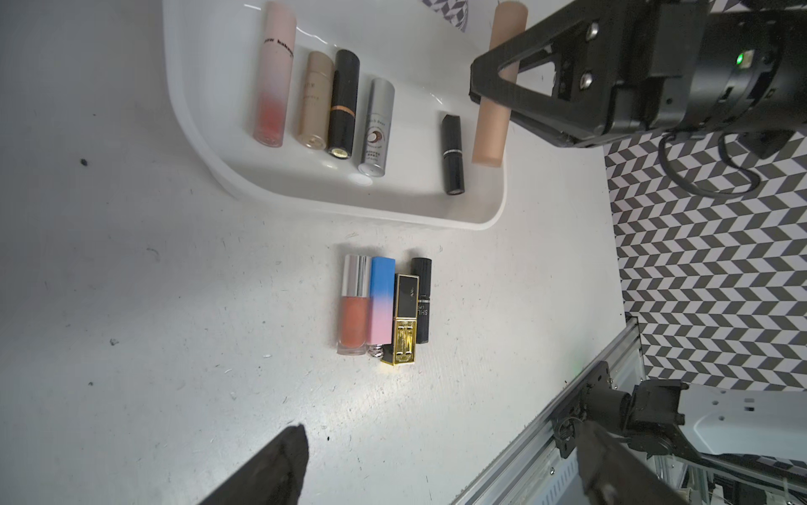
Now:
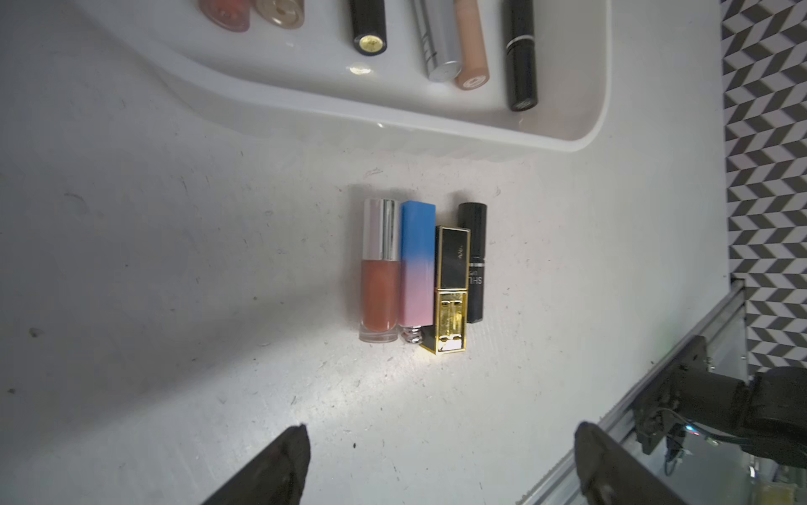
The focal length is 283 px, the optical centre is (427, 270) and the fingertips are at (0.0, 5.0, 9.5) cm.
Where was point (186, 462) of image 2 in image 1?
[203, 444]
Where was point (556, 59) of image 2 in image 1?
[475, 166]
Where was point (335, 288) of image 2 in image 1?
[321, 315]
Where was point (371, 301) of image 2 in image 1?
[347, 325]
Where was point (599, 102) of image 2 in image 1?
[500, 198]
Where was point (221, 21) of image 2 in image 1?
[265, 142]
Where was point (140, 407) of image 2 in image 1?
[175, 399]
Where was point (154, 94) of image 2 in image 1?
[210, 186]
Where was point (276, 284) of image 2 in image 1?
[279, 312]
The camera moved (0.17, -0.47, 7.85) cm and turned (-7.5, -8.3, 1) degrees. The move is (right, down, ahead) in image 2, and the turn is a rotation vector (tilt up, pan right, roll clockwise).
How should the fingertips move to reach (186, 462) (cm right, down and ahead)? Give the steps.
Same point in image 1: (203, 444)
Lens distortion: small
Corrected for the turn = (203, 444) rotated by (7.5, 8.3, -1) degrees = (277, 387)
Disparity in x = 277 - 186 = 91 px
Pixels from centre = 277 - 427 = -150 px
Depth = (focal length * move right - pixels from centre * move ahead) / disparity = (283 * 0.17 - (-150) * 7.85) / 91 = (48.11 - (-1177.5)) / 91 = 1225.61 / 91 = 13.5 cm
Right of the camera: about -11.7 cm
Down from the camera: about 8.6 cm
Offset = (right, down, depth) - fingertips = (-11.7, 8.6, 13.5) - (0.0, 5.0, 9.5) = (-11.7, 3.6, 4.0) cm
Between the fingers? no
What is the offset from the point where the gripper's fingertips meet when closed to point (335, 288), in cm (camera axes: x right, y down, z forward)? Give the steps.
Same point in image 1: (321, 315)
Lens distortion: small
Corrected for the turn = (321, 315) rotated by (7.5, 8.3, -1) degrees = (367, 278)
Disparity in x = 367 - 335 = 32 px
Pixels from centre = 367 - 427 = -60 px
Depth = (focal length * move right - pixels from centre * move ahead) / disparity = (283 * 0.17 - (-60) * 7.85) / 32 = (48.11 - (-471)) / 32 = 519.11 / 32 = 16.2 cm
Right of the camera = (x - centre x) * depth / focal length = (335 - 427) * 16.2 / 283 = -5.3 cm
Down from the camera = (y - centre y) * depth / focal length = (288 - 270) * 16.2 / 283 = 1.0 cm
Offset = (right, down, depth) - fingertips = (-5.3, 1.0, 16.2) - (0.0, 5.0, 9.5) = (-5.3, -4.0, 6.7) cm
Between the fingers? no
